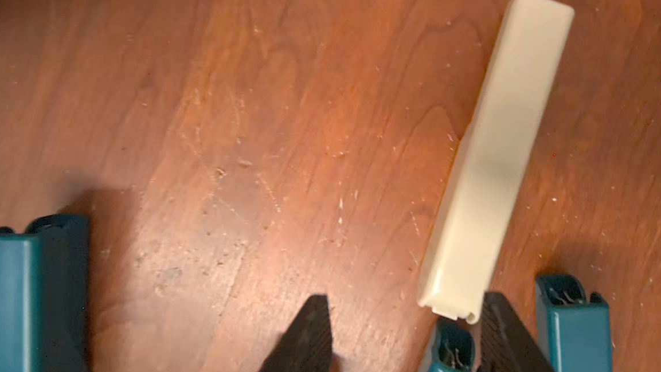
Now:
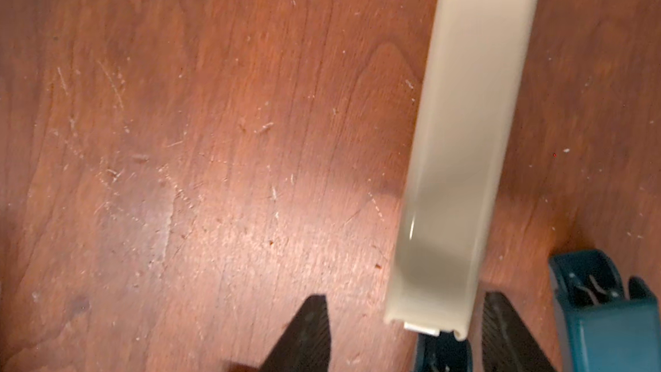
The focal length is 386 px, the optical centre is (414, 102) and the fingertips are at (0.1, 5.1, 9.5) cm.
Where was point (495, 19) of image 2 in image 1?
[522, 108]
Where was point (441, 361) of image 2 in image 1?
[452, 345]
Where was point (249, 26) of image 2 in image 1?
[342, 81]
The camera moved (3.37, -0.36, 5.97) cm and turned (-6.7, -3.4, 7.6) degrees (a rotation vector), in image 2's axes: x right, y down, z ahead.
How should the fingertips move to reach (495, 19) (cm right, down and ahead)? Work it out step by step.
Match in image 1: (522, 108)
Lens distortion: small
Corrected for the turn = (522, 108) rotated by (6.7, 3.4, -7.6) degrees = (545, 46)
Disparity in x = 545 - 495 = 50 px
Pixels from centre = 545 - 414 = 131 px
Depth = (focal length * move right - pixels from centre * move ahead) / disparity = (386 * 3.37 - 131 * 5.97) / 50 = (1300.82 - 782.07) / 50 = 518.75 / 50 = 10.4 cm
Right of the camera = (x - centre x) * depth / focal length = (495 - 414) * 10.4 / 386 = 2.2 cm
Down from the camera = (y - centre y) * depth / focal length = (19 - 102) * 10.4 / 386 = -2.2 cm
Offset = (right, down, depth) - fingertips = (2.2, -2.2, 10.4) - (0.1, 5.1, 9.5) = (2.1, -7.3, 0.9) cm
If I closed now, would that point be between the fingertips? no
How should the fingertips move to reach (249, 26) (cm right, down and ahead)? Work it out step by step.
Match in image 1: (342, 81)
Lens distortion: small
Corrected for the turn = (342, 81) rotated by (6.7, 3.4, -7.6) degrees = (360, 44)
Disparity in x = 360 - 249 = 111 px
Pixels from centre = 360 - 414 = -54 px
Depth = (focal length * move right - pixels from centre * move ahead) / disparity = (386 * 3.37 - (-54) * 5.97) / 111 = (1300.82 - (-322.38)) / 111 = 1623.2 / 111 = 14.6 cm
Right of the camera ~ -6.3 cm
Down from the camera ~ -2.7 cm
Offset = (right, down, depth) - fingertips = (-6.3, -2.7, 14.6) - (0.1, 5.1, 9.5) = (-6.4, -7.8, 5.1) cm
If I closed now, would that point be between the fingertips? no
